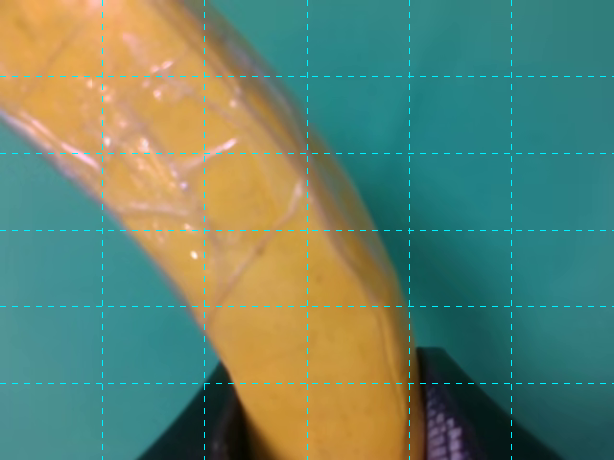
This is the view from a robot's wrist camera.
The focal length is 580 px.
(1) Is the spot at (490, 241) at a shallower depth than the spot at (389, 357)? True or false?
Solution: False.
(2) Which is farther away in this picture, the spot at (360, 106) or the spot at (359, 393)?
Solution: The spot at (360, 106).
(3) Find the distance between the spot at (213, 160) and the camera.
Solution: 8.2 cm.
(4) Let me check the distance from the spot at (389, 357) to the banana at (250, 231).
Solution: 3.0 cm.
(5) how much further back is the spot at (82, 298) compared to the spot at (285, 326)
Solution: 22.2 cm.
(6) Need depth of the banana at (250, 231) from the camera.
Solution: 8.4 cm.
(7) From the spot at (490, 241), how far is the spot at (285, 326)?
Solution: 22.7 cm.
